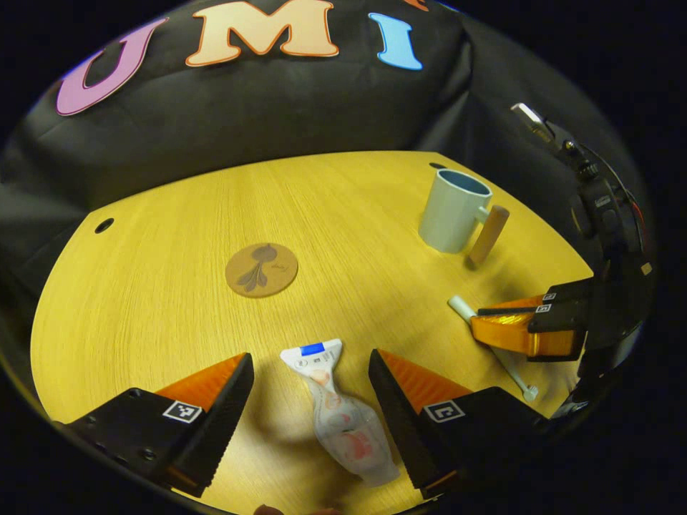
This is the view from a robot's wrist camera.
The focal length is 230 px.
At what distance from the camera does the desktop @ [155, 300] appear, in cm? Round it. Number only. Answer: 19
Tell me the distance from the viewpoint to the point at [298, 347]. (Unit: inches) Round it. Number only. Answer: 6
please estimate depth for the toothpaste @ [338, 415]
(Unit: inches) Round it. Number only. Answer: 5
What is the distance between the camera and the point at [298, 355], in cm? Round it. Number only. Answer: 16
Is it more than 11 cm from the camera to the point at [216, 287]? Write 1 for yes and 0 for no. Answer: 1
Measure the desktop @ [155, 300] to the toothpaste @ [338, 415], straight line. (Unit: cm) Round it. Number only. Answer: 23
